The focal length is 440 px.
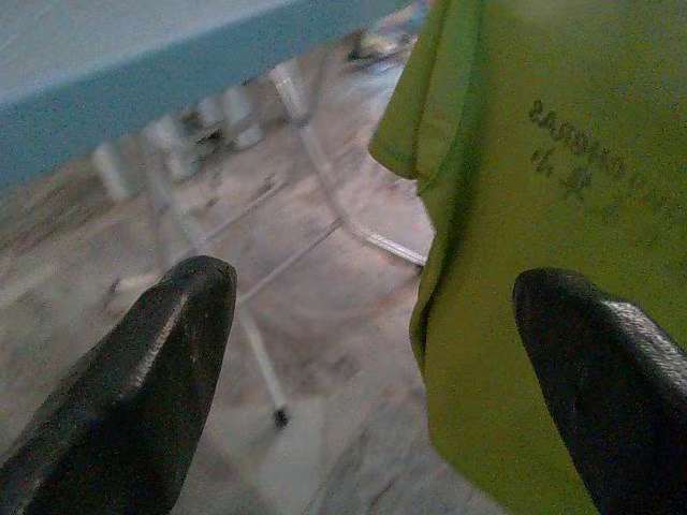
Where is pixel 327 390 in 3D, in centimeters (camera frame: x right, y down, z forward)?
(-4.4, 27.4, 90.1)

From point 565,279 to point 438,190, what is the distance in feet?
1.004

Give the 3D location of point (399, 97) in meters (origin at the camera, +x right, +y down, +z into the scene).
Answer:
(0.043, -0.138, 0.378)

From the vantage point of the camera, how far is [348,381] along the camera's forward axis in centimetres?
90.9

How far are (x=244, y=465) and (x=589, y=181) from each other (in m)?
0.780

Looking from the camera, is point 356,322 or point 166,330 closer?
point 166,330

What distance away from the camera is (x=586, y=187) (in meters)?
0.301

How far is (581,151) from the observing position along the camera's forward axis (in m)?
0.296

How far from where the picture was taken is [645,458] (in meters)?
0.061

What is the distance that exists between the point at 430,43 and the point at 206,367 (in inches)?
13.12

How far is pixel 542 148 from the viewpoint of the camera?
313 millimetres

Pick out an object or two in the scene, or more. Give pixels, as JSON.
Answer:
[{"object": "green shirt", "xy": [536, 247]}]

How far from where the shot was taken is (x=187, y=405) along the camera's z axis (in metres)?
0.071

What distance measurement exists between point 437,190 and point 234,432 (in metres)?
0.693

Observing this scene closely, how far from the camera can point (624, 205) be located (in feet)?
0.941

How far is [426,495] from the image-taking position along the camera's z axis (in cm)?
78.2

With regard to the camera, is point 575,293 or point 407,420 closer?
point 575,293

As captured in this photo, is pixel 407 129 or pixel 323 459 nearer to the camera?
pixel 407 129
